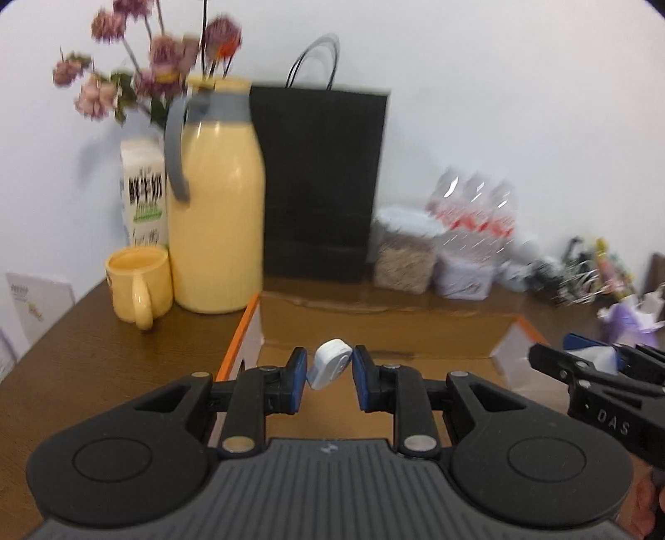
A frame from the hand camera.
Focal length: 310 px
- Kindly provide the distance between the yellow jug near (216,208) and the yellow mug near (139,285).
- 0.134 metres
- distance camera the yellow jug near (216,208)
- 0.356 metres
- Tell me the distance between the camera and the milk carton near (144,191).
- 0.418 metres
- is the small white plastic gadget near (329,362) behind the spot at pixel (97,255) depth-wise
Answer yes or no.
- No
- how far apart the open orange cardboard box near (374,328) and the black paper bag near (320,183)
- 0.256 metres
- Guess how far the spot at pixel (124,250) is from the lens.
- 0.381 metres
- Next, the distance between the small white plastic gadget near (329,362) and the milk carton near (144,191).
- 0.444 metres
